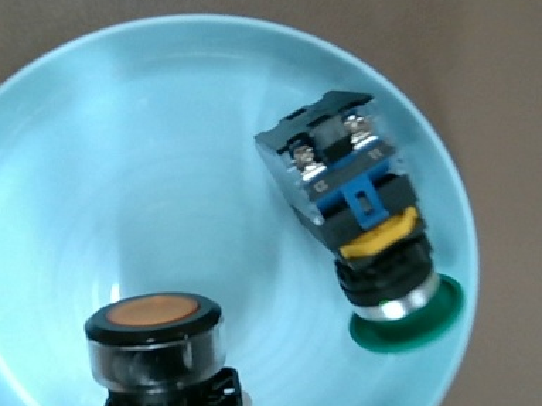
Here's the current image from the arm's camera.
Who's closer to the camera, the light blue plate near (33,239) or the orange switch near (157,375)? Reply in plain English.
The nearer one is the orange switch.
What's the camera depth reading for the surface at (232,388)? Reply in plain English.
Maybe 5.8 in.
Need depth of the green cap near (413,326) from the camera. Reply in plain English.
It's 6.8 in away.
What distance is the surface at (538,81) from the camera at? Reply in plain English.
Roughly 7.6 in.
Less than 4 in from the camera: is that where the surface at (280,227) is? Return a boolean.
false
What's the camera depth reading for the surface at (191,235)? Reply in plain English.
Roughly 7.3 in from the viewpoint.
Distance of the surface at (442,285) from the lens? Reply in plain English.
Approximately 7.1 in.
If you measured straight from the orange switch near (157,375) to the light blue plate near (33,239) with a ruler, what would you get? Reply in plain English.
About 2.9 in.
